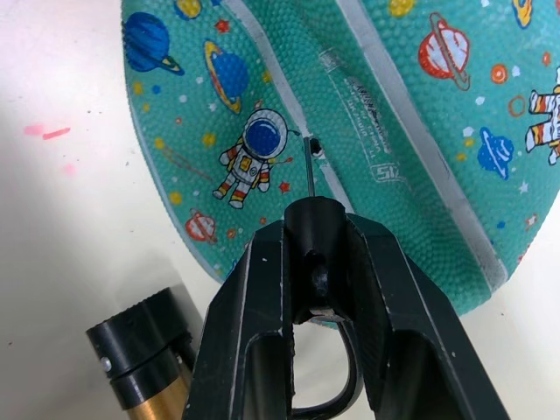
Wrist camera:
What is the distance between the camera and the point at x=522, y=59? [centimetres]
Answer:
It's 8.5 centimetres away.
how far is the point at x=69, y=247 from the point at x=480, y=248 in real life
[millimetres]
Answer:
It comes to 185 millimetres.
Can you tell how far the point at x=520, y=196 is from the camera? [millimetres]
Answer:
Approximately 97 millimetres.
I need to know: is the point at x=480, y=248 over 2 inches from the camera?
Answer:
Yes.
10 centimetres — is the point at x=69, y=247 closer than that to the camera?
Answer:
No.
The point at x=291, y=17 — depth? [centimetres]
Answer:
11.4 centimetres, roughly.
